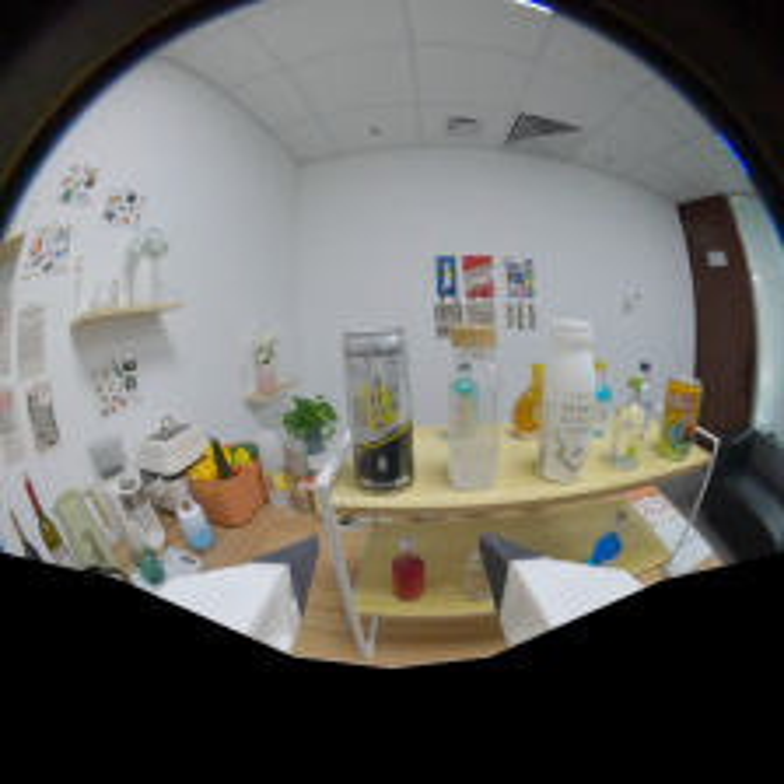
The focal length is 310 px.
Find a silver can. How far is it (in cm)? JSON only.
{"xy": [372, 362], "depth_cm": 23.1}
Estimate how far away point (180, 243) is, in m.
0.82
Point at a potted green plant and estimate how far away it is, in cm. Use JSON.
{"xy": [313, 421], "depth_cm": 145.1}
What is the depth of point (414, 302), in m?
1.97
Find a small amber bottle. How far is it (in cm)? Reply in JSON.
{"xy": [526, 414], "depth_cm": 35.5}
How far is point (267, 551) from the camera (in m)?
0.60
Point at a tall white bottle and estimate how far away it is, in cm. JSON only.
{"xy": [568, 383], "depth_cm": 22.8}
